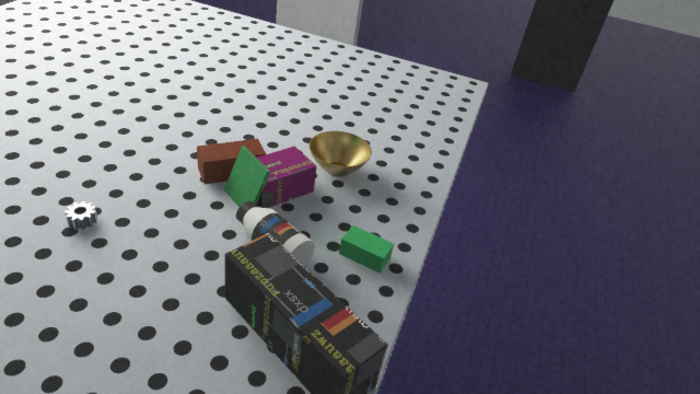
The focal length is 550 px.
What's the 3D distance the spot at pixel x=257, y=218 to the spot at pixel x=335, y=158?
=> About 22.3 cm.
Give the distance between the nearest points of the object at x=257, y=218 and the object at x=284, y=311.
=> About 1.3 cm.
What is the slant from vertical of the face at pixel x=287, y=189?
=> About 0°.
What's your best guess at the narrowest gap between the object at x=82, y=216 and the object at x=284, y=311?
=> About 20.3 cm.
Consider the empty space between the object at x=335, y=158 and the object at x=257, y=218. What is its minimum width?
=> About 12.2 cm.
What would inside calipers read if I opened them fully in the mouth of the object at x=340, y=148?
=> About 9.1 cm.
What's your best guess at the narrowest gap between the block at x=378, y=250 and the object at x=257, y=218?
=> About 3.7 cm.
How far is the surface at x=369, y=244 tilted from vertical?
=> About 89°.
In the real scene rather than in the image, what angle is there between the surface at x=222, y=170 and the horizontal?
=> About 90°.
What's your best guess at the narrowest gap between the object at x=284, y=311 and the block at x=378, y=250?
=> About 9.7 cm.
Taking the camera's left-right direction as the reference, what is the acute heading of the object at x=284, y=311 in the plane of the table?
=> About 47°.
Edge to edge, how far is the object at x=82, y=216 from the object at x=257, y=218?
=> About 17.0 cm.
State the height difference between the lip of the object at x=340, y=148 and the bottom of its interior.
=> About 3.8 cm.
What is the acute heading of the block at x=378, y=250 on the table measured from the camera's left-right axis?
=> About 28°.
